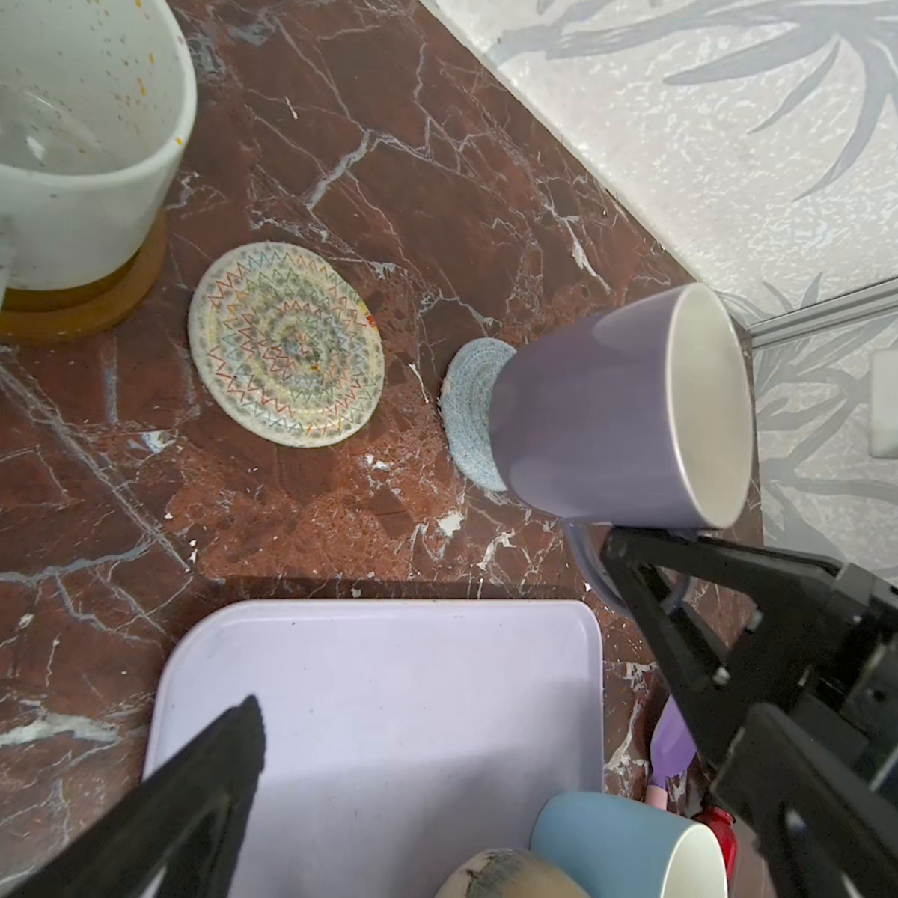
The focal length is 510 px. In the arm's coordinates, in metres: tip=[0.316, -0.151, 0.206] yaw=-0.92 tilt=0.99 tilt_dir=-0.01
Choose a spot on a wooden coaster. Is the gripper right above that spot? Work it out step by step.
Wooden coaster: pixel (96, 304)
Where the gripper would land: (202, 651)
Gap right in the picture ≈ -0.060 m
Gap up in the picture ≈ 0.135 m
Picture right, in the arm's axes = (cos(yaw), sin(yaw)) = (cos(-0.92), sin(-0.92)) = (0.606, -0.796)
Picture up, in the arm's axes = (-sin(yaw), cos(yaw)) = (0.796, 0.606)
Move = gap right × picture right + gap up × picture up = -0.060 × (0.606, -0.796) + 0.135 × (0.796, 0.606) = (0.071, 0.130) m
Target = tip + move = (0.316, -0.151) + (0.071, 0.130) = (0.387, -0.021) m
Length of the move = √(0.071² + 0.130²) = 0.148 m
Lined up (within 0.02 m)? 0.148 ≥ 0.02, so no
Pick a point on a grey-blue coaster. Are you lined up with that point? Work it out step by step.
Grey-blue coaster: pixel (468, 420)
Where the gripper would land: (202, 651)
Gap right in the picture ≈ 0.149 m
Gap up in the picture ≈ 0.133 m
Picture right, in the arm's axes = (cos(yaw), sin(yaw)) = (cos(-0.92), sin(-0.92)) = (0.606, -0.796)
Picture up, in the arm's axes = (-sin(yaw), cos(yaw)) = (0.796, 0.606)
Move = gap right × picture right + gap up × picture up = 0.149 × (0.606, -0.796) + 0.133 × (0.796, 0.606) = (0.196, -0.038) m
Target = tip + move = (0.316, -0.151) + (0.196, -0.038) = (0.512, -0.189) m
Length of the move = √(0.196² + (-0.038)²) = 0.200 m
Lined up (within 0.02 m)? 0.200 ≥ 0.02, so no
